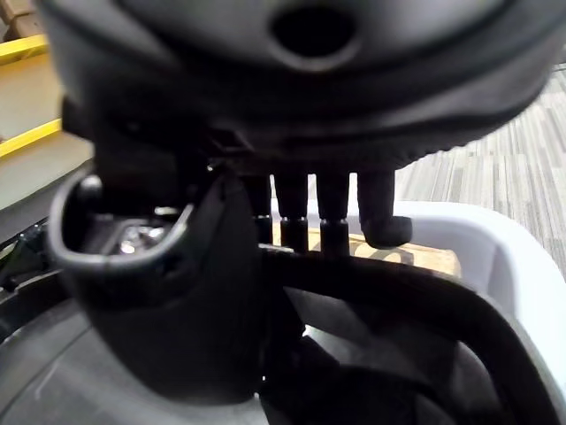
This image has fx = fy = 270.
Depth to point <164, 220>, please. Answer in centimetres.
5.0

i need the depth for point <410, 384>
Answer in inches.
4.0

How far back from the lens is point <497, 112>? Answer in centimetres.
6.1

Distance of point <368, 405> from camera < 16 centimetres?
Yes.

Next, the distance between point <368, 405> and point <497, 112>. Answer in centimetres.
10.5

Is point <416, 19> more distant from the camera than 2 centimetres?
Yes.

